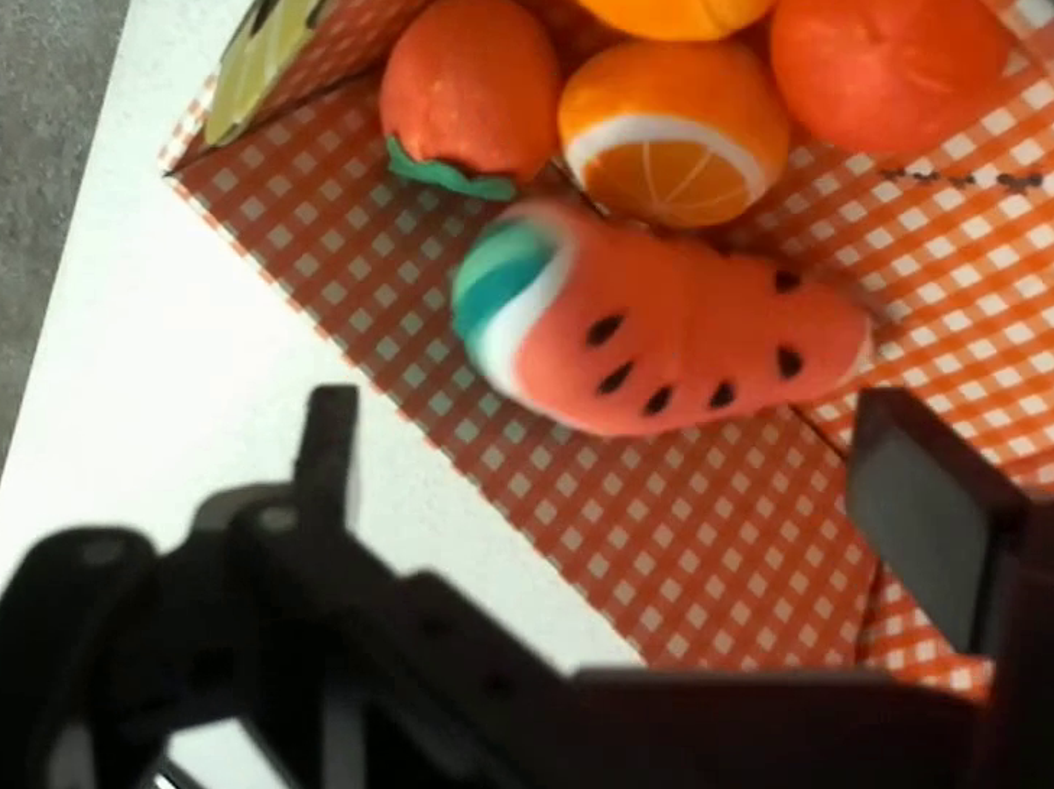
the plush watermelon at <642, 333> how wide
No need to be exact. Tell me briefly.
0.05 m wide.
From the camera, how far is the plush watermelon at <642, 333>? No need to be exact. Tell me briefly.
Depth: 0.27 m.
